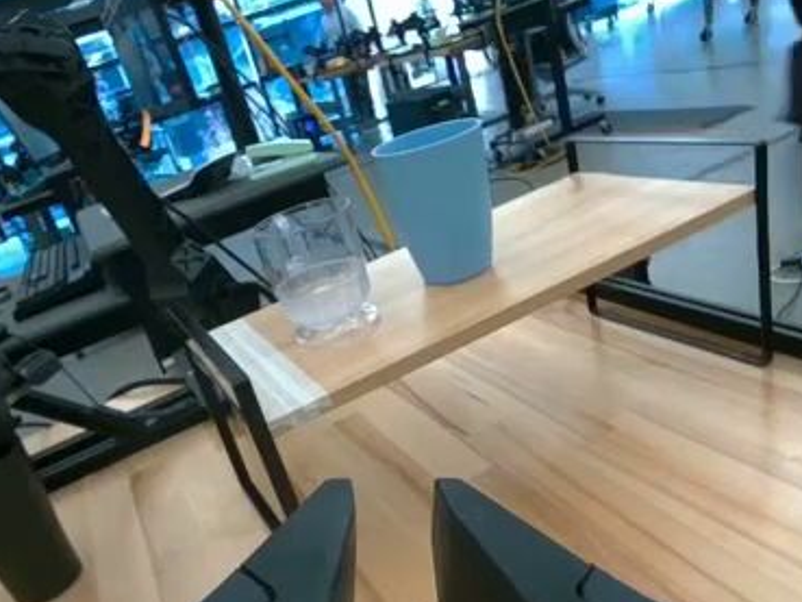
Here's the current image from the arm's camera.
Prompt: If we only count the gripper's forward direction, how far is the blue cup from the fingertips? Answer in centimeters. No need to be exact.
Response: 40

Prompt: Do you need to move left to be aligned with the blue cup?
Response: nope

